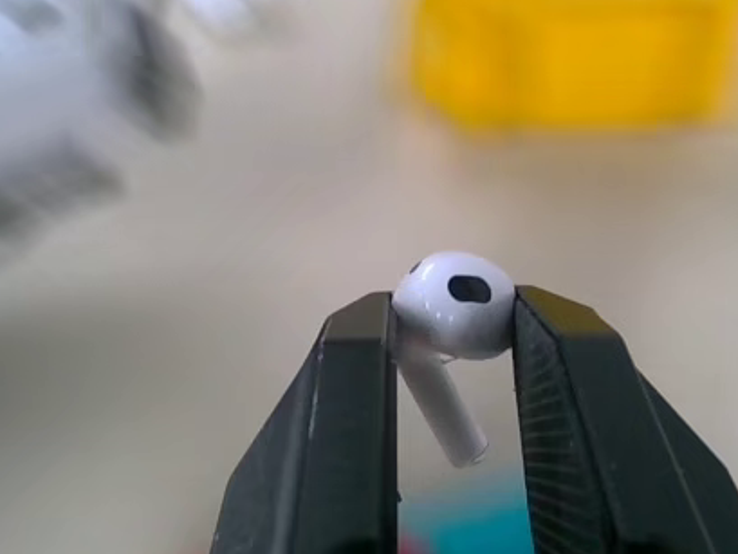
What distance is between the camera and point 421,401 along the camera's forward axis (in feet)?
0.365

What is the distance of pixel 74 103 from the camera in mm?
127

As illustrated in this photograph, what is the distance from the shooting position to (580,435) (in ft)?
0.214

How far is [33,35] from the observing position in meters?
0.123

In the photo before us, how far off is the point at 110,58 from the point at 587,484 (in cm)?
10.8

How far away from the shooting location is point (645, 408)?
67 mm

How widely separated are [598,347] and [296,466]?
1.31 inches

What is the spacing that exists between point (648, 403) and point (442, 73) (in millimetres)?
293

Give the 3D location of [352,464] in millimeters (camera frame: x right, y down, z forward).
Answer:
(-1, 17, 64)

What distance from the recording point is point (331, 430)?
0.067 m

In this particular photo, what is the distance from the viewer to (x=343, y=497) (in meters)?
0.061

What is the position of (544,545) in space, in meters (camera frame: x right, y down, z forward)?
(0.018, 0.028, 0.074)

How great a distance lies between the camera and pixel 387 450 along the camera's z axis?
0.213 feet

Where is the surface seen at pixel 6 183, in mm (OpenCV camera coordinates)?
(-65, -17, 130)

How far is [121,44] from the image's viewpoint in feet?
0.418

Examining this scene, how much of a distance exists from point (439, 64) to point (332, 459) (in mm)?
305
